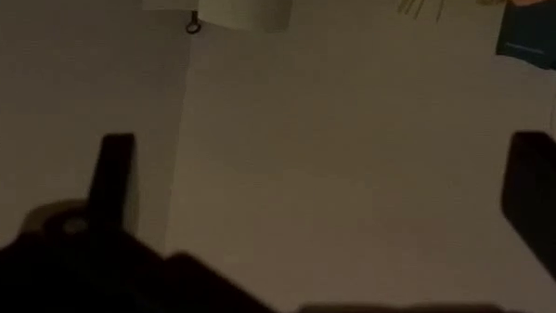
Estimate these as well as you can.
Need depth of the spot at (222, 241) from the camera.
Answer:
1.61 m
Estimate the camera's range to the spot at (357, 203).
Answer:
1.18 m
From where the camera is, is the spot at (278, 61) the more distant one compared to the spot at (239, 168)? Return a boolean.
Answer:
false
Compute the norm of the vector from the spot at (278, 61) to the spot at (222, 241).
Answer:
0.50 m
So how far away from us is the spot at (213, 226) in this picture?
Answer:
1.65 m
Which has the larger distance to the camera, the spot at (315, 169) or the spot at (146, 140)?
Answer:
the spot at (146, 140)
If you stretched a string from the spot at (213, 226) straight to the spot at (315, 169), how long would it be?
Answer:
0.46 m
